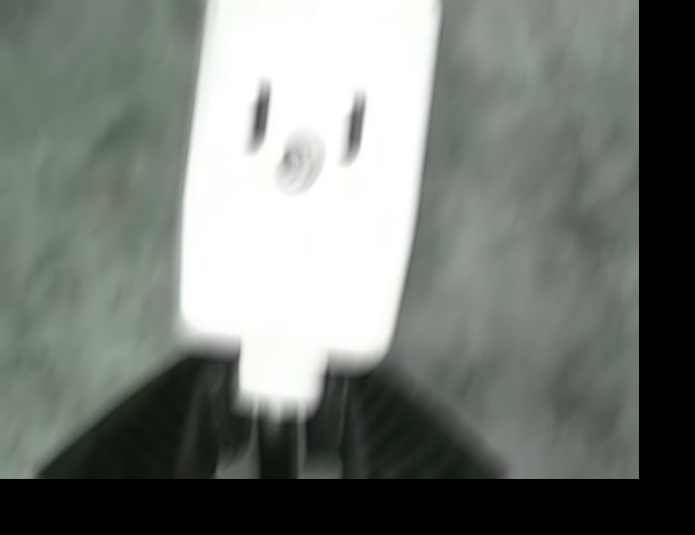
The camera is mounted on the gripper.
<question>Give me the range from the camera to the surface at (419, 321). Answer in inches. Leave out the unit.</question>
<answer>5.3</answer>
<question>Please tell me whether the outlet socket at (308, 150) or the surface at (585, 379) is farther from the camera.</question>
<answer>surface at (585, 379)</answer>
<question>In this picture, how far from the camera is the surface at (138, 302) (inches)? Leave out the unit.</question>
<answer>5.0</answer>
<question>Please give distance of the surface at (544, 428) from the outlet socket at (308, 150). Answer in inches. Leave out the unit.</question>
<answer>3.0</answer>
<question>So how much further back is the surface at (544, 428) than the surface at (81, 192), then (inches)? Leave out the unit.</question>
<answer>0.9</answer>
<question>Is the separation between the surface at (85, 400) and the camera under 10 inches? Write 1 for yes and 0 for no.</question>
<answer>1</answer>
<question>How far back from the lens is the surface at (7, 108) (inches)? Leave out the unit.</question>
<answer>4.6</answer>
